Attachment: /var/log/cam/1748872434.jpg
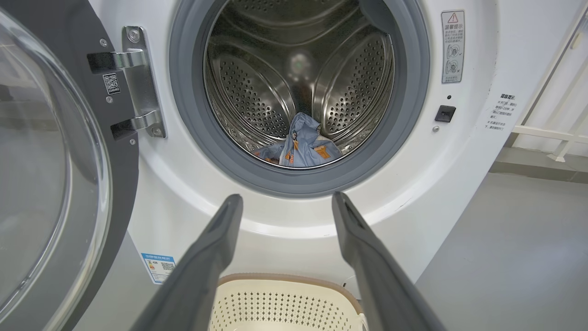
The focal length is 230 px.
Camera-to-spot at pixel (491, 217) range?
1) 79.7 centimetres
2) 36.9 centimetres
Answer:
1) 79.7 centimetres
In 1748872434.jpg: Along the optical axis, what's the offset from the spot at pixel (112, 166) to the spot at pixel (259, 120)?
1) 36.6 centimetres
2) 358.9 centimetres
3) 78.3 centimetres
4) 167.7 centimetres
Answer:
1) 36.6 centimetres
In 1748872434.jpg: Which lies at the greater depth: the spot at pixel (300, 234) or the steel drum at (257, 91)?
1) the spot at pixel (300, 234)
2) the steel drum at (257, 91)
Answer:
2) the steel drum at (257, 91)
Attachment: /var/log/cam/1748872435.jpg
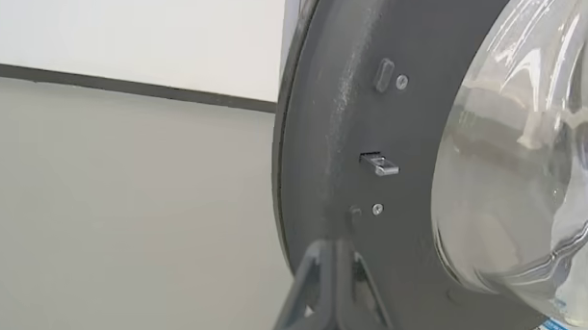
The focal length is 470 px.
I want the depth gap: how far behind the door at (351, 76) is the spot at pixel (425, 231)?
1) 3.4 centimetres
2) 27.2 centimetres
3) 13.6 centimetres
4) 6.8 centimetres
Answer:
4) 6.8 centimetres
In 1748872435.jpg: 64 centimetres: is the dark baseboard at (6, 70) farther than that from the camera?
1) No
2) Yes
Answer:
2) Yes
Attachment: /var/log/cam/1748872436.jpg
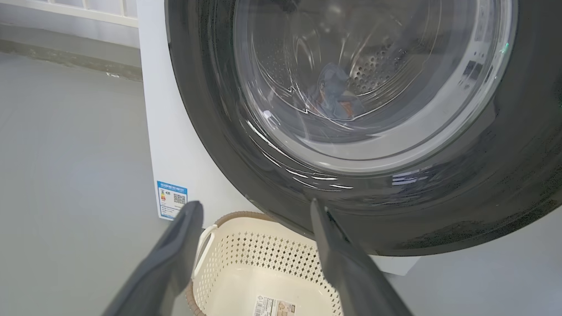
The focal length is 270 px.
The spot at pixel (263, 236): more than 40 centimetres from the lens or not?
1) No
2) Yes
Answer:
2) Yes
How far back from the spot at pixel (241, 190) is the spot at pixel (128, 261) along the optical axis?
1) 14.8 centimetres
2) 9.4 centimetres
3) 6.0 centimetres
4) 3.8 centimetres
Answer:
2) 9.4 centimetres
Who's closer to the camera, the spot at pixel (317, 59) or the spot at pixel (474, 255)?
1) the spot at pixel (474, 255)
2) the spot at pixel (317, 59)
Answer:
2) the spot at pixel (317, 59)
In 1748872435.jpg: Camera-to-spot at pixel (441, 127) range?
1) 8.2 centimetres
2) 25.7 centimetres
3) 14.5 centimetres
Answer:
2) 25.7 centimetres
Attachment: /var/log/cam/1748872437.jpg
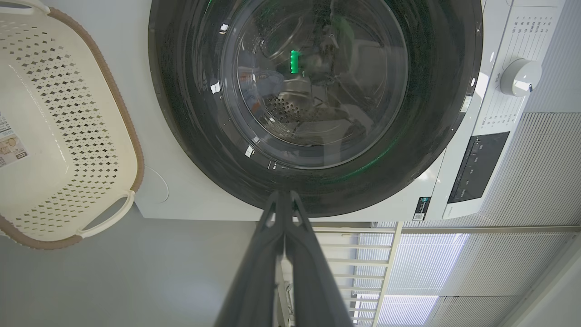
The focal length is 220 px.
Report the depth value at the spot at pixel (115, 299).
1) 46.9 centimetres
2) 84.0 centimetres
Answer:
1) 46.9 centimetres
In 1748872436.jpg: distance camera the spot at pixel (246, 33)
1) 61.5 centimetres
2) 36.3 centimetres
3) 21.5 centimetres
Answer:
2) 36.3 centimetres
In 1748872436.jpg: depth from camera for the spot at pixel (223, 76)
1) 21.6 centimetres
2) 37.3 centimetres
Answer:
2) 37.3 centimetres
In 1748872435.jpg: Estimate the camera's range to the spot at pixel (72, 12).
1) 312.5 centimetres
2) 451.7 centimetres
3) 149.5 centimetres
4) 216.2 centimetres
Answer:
3) 149.5 centimetres
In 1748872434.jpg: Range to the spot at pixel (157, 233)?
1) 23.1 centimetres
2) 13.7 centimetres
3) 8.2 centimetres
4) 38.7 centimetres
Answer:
4) 38.7 centimetres
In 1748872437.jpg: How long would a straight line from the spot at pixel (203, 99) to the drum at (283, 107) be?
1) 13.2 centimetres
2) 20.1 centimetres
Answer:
1) 13.2 centimetres
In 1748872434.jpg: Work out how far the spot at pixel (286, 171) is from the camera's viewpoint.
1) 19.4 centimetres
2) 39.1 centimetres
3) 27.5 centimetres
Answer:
2) 39.1 centimetres
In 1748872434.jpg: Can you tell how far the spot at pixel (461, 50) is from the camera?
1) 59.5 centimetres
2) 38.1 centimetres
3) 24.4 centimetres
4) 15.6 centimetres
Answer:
3) 24.4 centimetres
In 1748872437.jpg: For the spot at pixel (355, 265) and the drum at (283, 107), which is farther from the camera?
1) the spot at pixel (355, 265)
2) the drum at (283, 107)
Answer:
1) the spot at pixel (355, 265)
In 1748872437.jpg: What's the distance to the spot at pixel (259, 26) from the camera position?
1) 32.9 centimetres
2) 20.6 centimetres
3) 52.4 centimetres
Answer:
1) 32.9 centimetres
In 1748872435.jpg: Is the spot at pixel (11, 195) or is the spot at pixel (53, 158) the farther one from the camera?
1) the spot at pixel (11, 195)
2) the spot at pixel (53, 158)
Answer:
2) the spot at pixel (53, 158)
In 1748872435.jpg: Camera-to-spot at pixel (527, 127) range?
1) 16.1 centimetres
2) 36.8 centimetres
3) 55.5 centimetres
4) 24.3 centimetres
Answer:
4) 24.3 centimetres
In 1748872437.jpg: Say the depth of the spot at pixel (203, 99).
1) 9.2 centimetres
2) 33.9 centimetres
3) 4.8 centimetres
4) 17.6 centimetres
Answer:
2) 33.9 centimetres
